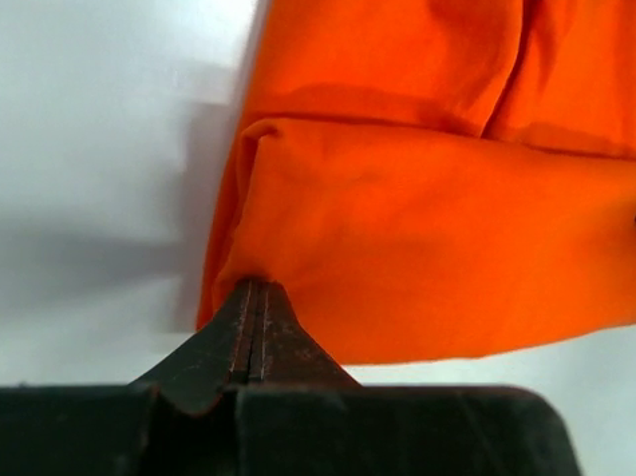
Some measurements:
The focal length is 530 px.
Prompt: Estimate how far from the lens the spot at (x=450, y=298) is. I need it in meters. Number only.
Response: 0.193

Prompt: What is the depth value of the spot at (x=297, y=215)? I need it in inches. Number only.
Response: 5.8

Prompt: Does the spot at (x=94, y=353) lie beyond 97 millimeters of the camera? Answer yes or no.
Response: yes

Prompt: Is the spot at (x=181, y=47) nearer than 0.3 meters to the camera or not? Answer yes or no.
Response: yes

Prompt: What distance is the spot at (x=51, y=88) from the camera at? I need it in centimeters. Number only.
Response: 11.8

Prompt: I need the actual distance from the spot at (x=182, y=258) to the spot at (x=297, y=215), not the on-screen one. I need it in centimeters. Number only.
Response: 3.7

